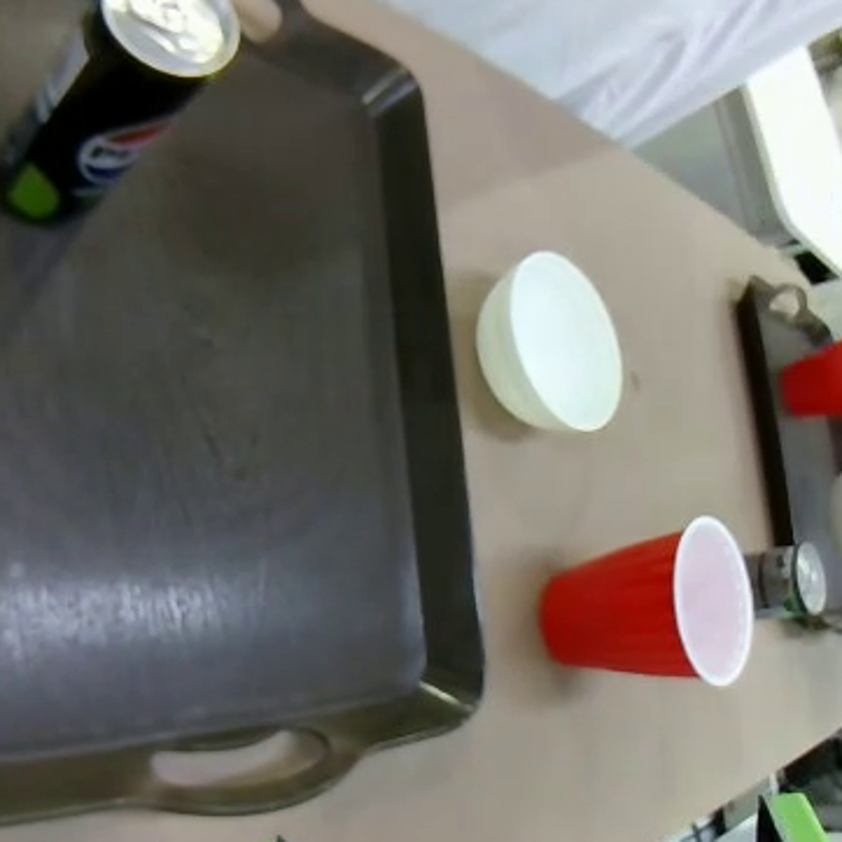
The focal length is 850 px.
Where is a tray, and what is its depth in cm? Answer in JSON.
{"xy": [180, 497], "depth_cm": 33.8}
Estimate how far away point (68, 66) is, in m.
0.227
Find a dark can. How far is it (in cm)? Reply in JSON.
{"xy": [159, 31], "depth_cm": 22.2}
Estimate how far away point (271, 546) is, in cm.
37.0
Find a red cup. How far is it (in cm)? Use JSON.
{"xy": [663, 605], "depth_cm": 45.1}
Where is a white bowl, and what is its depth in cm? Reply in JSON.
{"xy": [549, 346], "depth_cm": 49.0}
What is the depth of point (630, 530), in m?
0.619
